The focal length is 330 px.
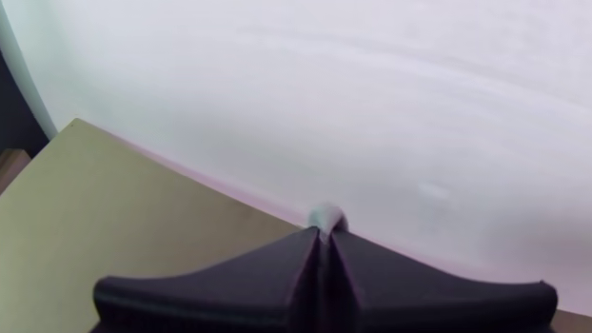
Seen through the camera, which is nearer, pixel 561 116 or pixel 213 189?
pixel 561 116

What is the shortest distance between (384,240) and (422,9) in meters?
0.30

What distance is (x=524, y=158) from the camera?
0.776 feet

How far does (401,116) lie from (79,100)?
2.459 ft

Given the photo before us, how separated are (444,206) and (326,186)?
143 millimetres

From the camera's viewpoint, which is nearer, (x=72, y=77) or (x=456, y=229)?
(x=456, y=229)

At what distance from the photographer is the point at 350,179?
0.37 meters

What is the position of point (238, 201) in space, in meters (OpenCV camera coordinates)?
(-0.086, 0.052, 0.482)

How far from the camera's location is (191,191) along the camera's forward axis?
50.5cm

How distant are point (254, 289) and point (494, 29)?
9.02 inches

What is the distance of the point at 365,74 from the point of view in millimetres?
269

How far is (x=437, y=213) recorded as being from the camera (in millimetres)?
335

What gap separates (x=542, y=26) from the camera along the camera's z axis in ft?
0.53

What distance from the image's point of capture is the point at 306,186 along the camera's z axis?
1.368 ft

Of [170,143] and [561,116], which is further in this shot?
[170,143]

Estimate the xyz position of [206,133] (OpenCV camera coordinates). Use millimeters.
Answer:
(-130, -46, 457)

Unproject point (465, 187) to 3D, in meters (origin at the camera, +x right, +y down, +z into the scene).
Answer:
(0.167, 0.023, 0.293)

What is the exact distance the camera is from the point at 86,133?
665 millimetres

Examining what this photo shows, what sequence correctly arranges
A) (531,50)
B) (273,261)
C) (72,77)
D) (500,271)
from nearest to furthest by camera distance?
(273,261), (531,50), (500,271), (72,77)

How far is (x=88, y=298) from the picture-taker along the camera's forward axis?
1.258ft

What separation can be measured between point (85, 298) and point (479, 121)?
21.40 inches

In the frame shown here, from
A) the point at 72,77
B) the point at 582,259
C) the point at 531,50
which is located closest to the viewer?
the point at 531,50

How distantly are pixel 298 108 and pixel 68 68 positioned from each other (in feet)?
1.99
